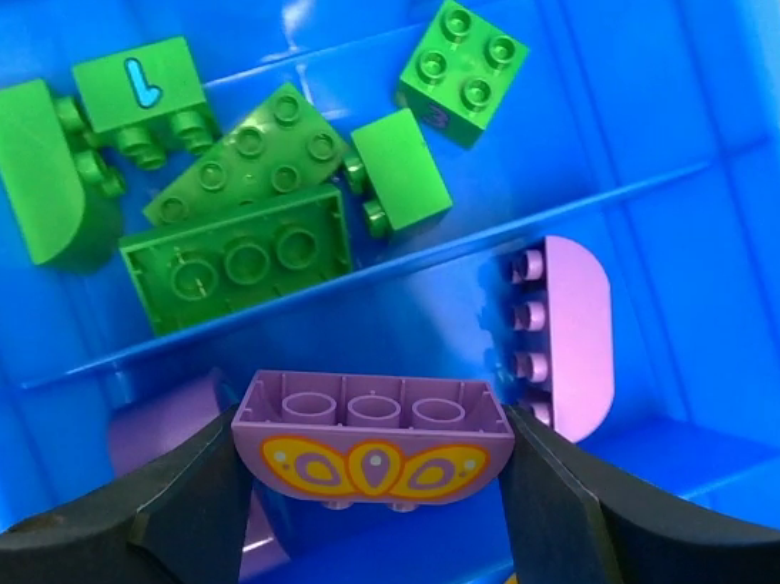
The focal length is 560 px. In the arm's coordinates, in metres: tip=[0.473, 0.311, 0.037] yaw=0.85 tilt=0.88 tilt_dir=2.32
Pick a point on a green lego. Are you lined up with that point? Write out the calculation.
Green lego: pixel (464, 66)
Where the gripper would land, going straight down: (376, 418)
Offset right in the image ≈ 0.031 m
Offset up in the image ≈ 0.107 m
Image right, in the arm's axes = (cos(yaw), sin(yaw)) = (cos(0.85), sin(0.85)) = (0.660, 0.751)
Image up, in the arm's axes = (-sin(yaw), cos(yaw)) = (-0.751, 0.660)
Move = offset right × image right + offset up × image up = 0.031 × (0.660, 0.751) + 0.107 × (-0.751, 0.660) = (-0.060, 0.094) m
Goal = tip + move = (0.473, 0.311) + (-0.060, 0.094) = (0.413, 0.405) m
Length of the move = √((-0.060)² + 0.094²) = 0.112 m
Lined up (within 0.02 m)? 0.112 ≥ 0.02, so no
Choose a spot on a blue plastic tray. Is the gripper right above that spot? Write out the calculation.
Blue plastic tray: pixel (650, 138)
Where the gripper would land, going straight down: (376, 418)
Offset right in the image ≈ 0.081 m
Offset up in the image ≈ 0.079 m
Image right, in the arm's axes = (cos(yaw), sin(yaw)) = (cos(0.85), sin(0.85)) = (0.660, 0.751)
Image up, in the arm's axes = (-sin(yaw), cos(yaw)) = (-0.751, 0.660)
Move = offset right × image right + offset up × image up = 0.081 × (0.660, 0.751) + 0.079 × (-0.751, 0.660) = (-0.006, 0.113) m
Goal = tip + move = (0.473, 0.311) + (-0.006, 0.113) = (0.467, 0.424) m
Length of the move = √((-0.006)² + 0.113²) = 0.113 m
Lined up (within 0.02 m)? 0.113 ≥ 0.02, so no
